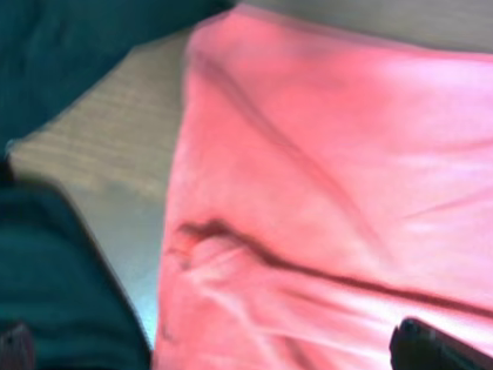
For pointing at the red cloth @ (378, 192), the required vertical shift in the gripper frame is down.
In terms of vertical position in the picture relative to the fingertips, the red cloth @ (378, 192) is further up.
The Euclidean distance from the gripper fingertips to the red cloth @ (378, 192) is 23.4 centimetres.
